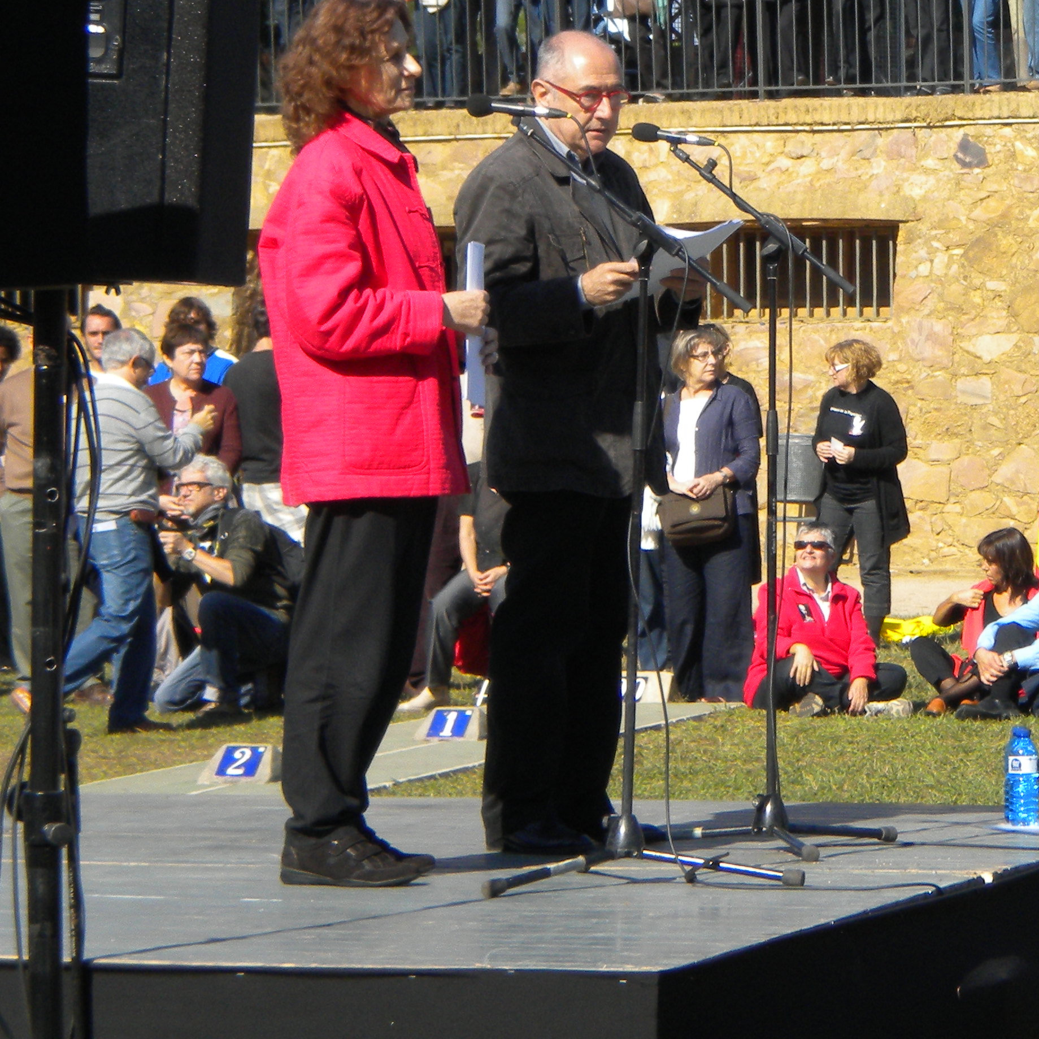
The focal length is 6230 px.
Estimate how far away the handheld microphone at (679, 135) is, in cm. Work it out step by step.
Edge pixels: (631, 133), (714, 141)
Physical span parallel to the image plane ≈ 16.7 cm
Apparent span = √((714 − 631)² + (141 − 133)²) = 83 px
Distance = focal length × physical span / apparent span = 6230 × 16.7 / 83 = 1253.5 cm
